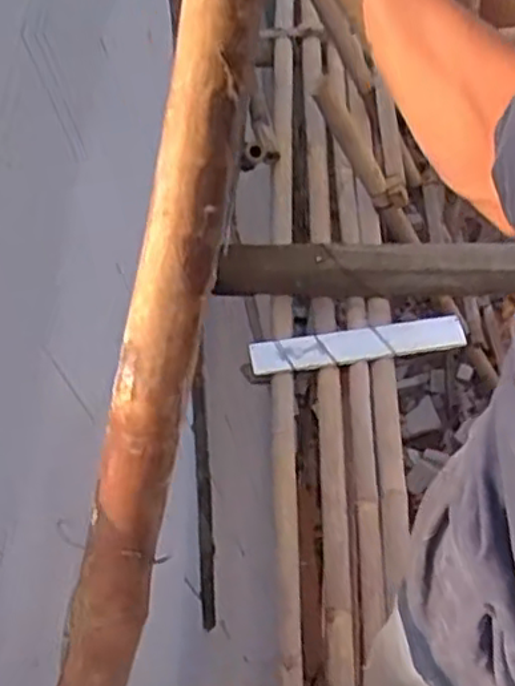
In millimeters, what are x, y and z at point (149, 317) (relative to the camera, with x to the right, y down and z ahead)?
(-73, -17, 557)

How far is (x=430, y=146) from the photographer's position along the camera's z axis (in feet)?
1.797

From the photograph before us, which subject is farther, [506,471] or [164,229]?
[164,229]

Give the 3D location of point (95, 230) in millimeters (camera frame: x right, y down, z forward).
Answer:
(-264, -182, 1356)

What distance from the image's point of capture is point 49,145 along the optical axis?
48.73 inches

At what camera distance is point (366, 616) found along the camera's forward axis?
1.515 m

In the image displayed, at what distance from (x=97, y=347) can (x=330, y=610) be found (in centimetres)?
69.3

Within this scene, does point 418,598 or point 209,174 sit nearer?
point 209,174

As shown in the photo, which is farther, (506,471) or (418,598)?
(418,598)

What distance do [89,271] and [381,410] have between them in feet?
2.527

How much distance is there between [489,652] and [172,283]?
33.4 cm

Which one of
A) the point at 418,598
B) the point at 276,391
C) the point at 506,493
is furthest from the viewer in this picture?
the point at 276,391

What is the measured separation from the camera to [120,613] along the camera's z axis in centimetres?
57.6

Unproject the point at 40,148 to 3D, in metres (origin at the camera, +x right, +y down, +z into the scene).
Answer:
(-0.315, -0.284, 1.227)

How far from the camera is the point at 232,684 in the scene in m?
2.578

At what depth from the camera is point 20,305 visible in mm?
1244

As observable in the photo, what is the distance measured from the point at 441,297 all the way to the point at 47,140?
1102mm

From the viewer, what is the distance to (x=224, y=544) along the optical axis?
2.404 m

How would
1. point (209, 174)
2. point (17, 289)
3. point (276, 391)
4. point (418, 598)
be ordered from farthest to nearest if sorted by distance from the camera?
point (276, 391) → point (17, 289) → point (418, 598) → point (209, 174)

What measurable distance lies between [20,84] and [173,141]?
697 millimetres

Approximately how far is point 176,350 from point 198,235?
0.081 meters

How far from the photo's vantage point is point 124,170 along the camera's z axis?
4.525 feet

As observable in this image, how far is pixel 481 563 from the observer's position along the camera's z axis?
0.417m
